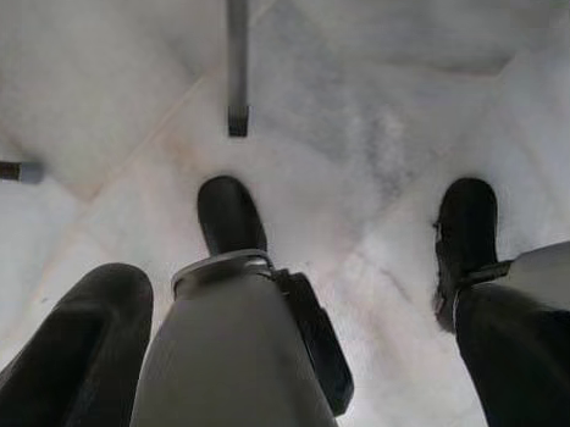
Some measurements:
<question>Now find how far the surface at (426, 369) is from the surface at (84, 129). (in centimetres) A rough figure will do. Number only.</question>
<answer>53</answer>
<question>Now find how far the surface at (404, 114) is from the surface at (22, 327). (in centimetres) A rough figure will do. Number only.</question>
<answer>54</answer>
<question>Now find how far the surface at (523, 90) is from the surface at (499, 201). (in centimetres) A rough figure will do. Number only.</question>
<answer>14</answer>
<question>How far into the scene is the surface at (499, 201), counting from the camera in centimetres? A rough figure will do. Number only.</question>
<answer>64</answer>
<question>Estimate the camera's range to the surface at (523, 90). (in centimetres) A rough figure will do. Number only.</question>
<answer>62</answer>
